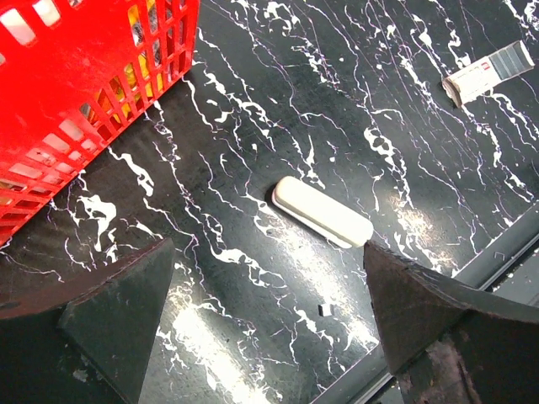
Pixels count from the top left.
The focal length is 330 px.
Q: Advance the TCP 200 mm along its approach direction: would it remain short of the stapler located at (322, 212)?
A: Nope
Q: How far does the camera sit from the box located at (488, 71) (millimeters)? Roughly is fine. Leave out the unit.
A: 416
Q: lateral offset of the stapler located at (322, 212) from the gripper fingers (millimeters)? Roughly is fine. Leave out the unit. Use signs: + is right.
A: 52
